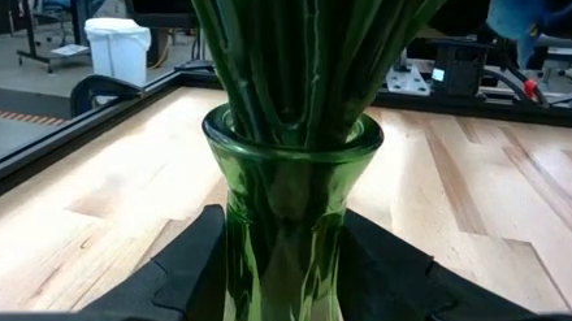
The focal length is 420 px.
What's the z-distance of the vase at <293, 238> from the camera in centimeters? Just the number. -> 8.6
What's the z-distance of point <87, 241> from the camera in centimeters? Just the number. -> 21.3
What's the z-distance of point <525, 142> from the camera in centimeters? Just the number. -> 38.8
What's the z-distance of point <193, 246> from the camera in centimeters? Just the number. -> 8.0
